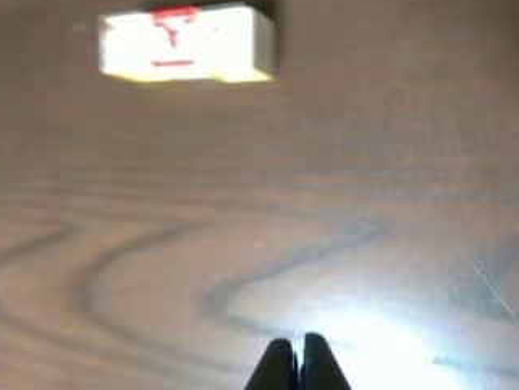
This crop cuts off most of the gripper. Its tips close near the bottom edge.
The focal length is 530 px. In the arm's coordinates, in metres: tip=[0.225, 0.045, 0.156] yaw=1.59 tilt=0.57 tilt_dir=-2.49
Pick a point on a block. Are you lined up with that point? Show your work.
Block: at (186, 42)
Where the gripper would land: (415, 266)
Offset right in the picture ~ -0.109 m
Offset up in the picture ~ 0.112 m
Picture right, in the arm's axes = (cos(yaw), sin(yaw)) = (cos(1.59), sin(1.59)) = (-0.019, 1.000)
Picture up, in the arm's axes = (-sin(yaw), cos(yaw)) = (-1.000, -0.019)
Move = offset right * picture right + offset up * picture up = -0.109 * (-0.019, 1.000) + 0.112 * (-1.000, -0.019) = (-0.110, -0.111) m
Target = tip + move = (0.225, 0.045) + (-0.110, -0.111) = (0.115, -0.066) m
Length of the move = sqrt((-0.110)**2 + (-0.111)**2) = 0.156 m
Lined up (within 0.02 m)? 0.156 >= 0.02, so no
